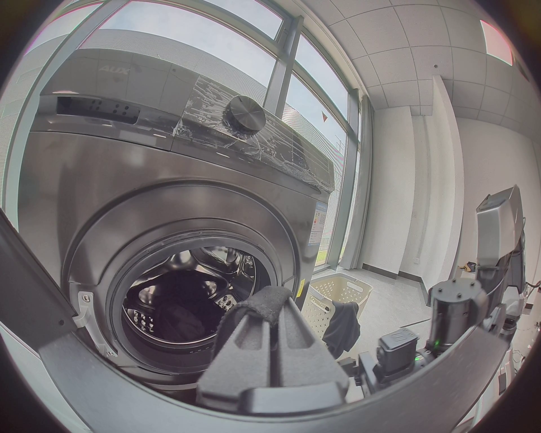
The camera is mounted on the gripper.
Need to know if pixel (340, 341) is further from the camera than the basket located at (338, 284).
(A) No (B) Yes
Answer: (A) No
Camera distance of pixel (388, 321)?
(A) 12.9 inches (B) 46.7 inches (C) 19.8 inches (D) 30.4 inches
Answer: (D) 30.4 inches
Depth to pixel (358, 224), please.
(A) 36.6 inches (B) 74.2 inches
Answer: (B) 74.2 inches
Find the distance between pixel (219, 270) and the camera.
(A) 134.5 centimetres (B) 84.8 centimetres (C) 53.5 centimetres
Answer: (C) 53.5 centimetres
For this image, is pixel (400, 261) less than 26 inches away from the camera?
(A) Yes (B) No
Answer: (B) No
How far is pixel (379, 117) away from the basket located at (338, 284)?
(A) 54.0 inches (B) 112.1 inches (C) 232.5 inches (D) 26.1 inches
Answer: (B) 112.1 inches
